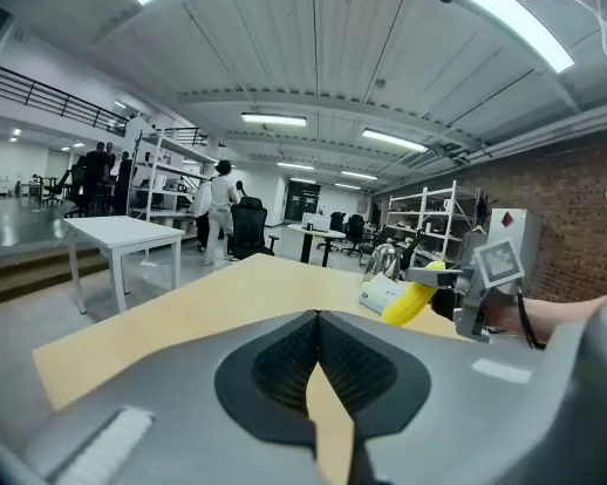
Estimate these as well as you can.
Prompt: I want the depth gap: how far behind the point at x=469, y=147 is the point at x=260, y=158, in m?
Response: 2.80 m

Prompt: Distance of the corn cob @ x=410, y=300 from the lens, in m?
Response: 0.29 m

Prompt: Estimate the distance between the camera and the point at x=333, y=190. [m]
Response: 5.17 m

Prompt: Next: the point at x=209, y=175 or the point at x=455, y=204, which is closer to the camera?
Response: the point at x=455, y=204

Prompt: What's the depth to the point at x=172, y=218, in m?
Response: 2.72 m

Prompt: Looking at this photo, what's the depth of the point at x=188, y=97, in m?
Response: 2.30 m

